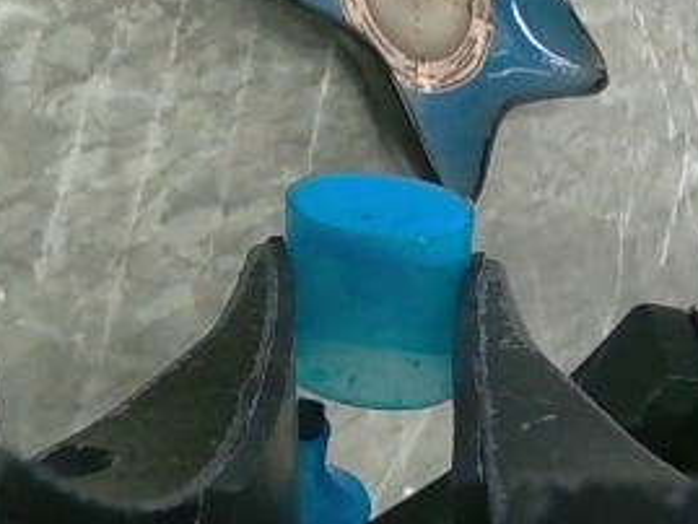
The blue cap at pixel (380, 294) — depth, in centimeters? 13.2cm.
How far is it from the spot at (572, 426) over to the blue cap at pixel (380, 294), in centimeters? Roughly 4.9cm.
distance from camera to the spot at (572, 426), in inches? I'd say 3.4in.
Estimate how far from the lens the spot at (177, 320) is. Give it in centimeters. The depth is 39.2cm.
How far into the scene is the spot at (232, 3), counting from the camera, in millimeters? About 416mm from the camera.
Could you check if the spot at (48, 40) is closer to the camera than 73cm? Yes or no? Yes
